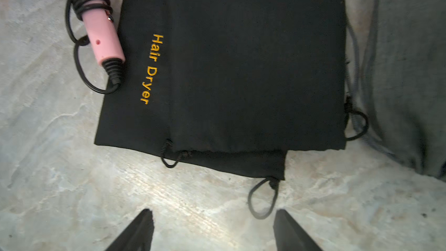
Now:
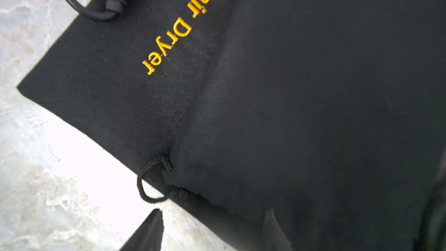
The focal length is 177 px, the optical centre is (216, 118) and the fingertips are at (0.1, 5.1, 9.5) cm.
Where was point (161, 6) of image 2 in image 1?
[137, 66]
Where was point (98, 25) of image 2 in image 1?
[114, 94]
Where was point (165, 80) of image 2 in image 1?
[155, 101]
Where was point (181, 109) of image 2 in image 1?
[168, 115]
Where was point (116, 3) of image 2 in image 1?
[116, 79]
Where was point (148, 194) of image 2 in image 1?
[169, 164]
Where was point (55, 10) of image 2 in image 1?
[94, 99]
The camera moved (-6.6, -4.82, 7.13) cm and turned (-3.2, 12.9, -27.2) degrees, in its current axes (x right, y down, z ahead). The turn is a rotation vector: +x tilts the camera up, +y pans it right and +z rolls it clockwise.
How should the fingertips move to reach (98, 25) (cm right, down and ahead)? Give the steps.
Match in image 1: (114, 94)
Lens distortion: small
With the camera's turn undone = (114, 94) rotated by (3.2, -12.9, 27.2) degrees = (82, 16)
Parallax in x = 82 − 98 = -16 px
Pixels from centre = 82 − 216 = -134 px
Depth = (focal length × move right − pixels from centre × move ahead) / parallax = (177 × (-6.6) − (-134) × 7.13) / (-16) = (-1168.2 − (-955.42)) / (-16) = -212.78 / (-16) = 13.3 cm
Right of the camera ≈ -8.8 cm
Down from the camera ≈ -6.5 cm
From the fingertips = (right, down, depth) − fingertips = (-8.8, -6.5, 13.3) − (0.1, 5.1, 9.5) = (-8.9, -11.6, 3.8) cm
Is that point where the fingertips would close? no
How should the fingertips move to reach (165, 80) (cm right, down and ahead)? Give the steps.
Match in image 1: (155, 101)
Lens distortion: small
With the camera's turn undone = (155, 101) rotated by (3.2, -12.9, 27.2) degrees = (126, 50)
Parallax in x = 126 − 165 = -39 px
Pixels from centre = 126 − 216 = -90 px
Depth = (focal length × move right − pixels from centre × move ahead) / parallax = (177 × (-6.6) − (-90) × 7.13) / (-39) = (-1168.2 − (-641.7)) / (-39) = -526.5 / (-39) = 13.5 cm
Right of the camera ≈ -3.8 cm
Down from the camera ≈ -2.7 cm
From the fingertips = (right, down, depth) − fingertips = (-3.8, -2.7, 13.5) − (0.1, 5.1, 9.5) = (-3.9, -7.8, 4.0) cm
Is that point where the fingertips would close? no
